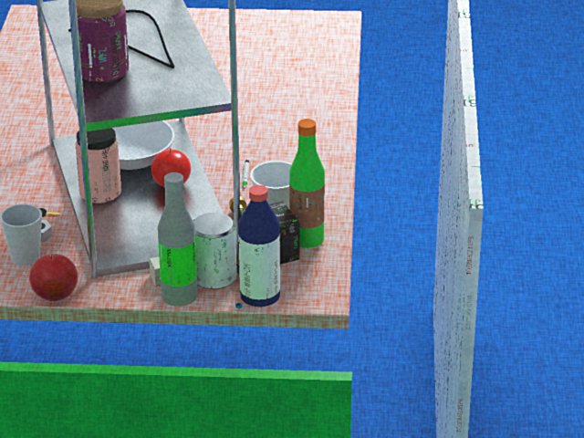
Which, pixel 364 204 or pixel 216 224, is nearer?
pixel 216 224

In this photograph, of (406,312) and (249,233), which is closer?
(249,233)

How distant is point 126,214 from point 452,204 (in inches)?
25.45

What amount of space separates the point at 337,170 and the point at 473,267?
1.703ft

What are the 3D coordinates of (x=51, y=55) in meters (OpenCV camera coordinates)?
(-0.493, -0.336, 3.617)

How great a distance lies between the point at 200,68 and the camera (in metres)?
2.949

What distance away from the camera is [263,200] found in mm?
2802

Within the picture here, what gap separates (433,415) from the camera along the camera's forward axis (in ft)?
12.735

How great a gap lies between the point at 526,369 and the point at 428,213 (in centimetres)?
67.0

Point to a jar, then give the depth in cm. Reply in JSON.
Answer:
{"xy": [102, 39], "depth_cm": 286.0}

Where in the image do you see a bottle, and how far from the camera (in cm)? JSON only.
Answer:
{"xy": [259, 251], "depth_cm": 283.2}

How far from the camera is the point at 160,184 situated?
3153 mm

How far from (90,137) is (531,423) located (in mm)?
1314

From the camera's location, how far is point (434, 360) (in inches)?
158.52

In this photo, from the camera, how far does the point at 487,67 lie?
5.196m

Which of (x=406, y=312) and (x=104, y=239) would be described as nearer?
(x=104, y=239)

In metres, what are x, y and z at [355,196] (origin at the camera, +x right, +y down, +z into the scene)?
(0.166, -0.058, 4.620)

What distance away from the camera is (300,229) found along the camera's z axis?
3.016 meters

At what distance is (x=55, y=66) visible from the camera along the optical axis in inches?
140.88
